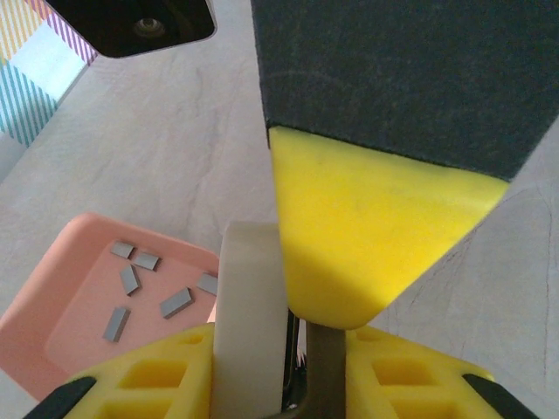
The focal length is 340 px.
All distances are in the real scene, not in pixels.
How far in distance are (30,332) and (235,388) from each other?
0.987 ft

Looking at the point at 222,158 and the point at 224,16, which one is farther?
the point at 224,16

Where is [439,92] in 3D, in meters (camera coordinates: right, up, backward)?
(0.020, 0.015, -0.042)

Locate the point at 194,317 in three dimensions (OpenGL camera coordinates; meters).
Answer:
(-0.061, -0.081, -0.260)

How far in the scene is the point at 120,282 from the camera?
0.303 meters

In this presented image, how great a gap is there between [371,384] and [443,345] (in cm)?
16.5

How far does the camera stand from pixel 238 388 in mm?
70

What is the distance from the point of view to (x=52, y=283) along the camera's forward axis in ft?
0.974

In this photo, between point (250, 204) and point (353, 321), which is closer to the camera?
point (353, 321)

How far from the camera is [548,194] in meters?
0.217

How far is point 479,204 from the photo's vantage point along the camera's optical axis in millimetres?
45

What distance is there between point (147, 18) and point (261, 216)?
7.64 inches

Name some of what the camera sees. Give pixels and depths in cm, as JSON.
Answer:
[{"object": "salmon tray", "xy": [39, 315], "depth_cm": 29.2}]

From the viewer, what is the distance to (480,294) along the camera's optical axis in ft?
0.666

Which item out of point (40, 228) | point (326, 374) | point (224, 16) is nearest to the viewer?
point (326, 374)

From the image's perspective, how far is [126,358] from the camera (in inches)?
2.75

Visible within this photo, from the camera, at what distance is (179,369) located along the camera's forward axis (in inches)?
2.73

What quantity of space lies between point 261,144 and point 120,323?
0.199 m
